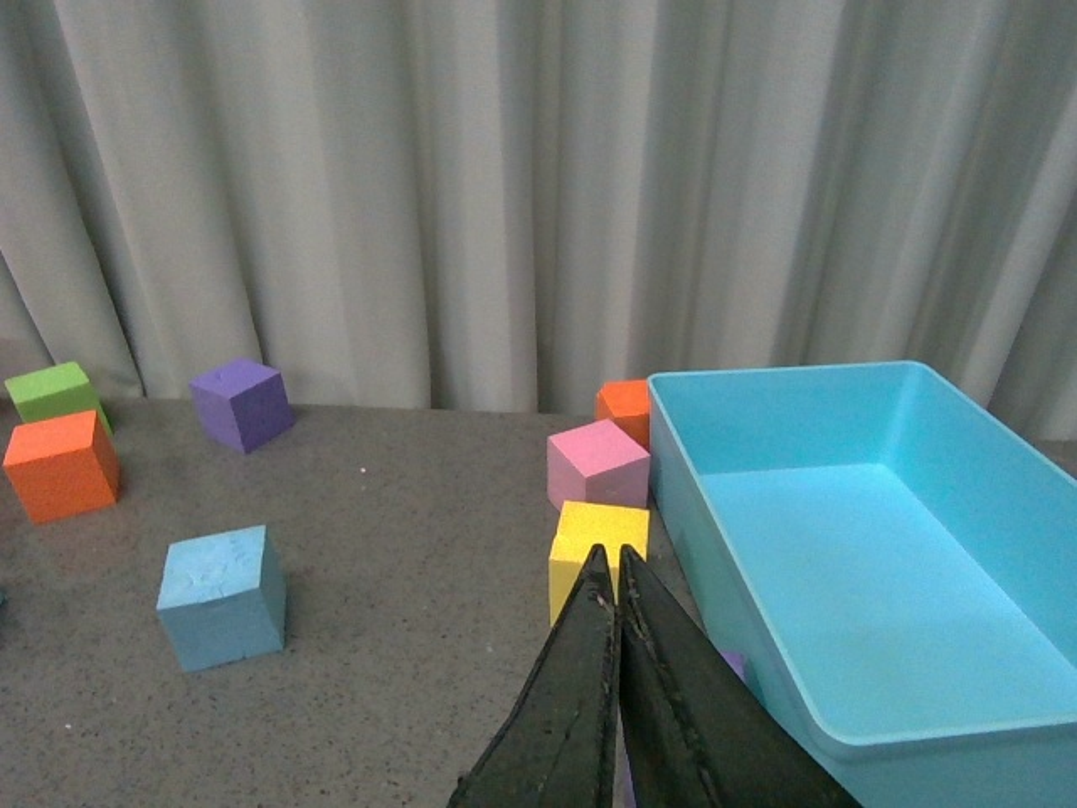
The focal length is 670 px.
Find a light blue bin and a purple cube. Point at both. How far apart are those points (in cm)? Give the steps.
Light blue bin: pixel (872, 537), depth ≈ 51.1 cm
Purple cube: pixel (241, 399), depth ≈ 60.0 cm
Difference across the image ≈ 53.4 cm
Depth difference = 60.0 - 51.1 = 8.9 cm
Total distance = √(difference across the image² + depth difference²) = √(53.4² + 8.9²) = 54.1 cm
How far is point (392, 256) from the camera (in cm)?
61.3
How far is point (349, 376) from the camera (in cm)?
68.9
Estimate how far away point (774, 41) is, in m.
0.533
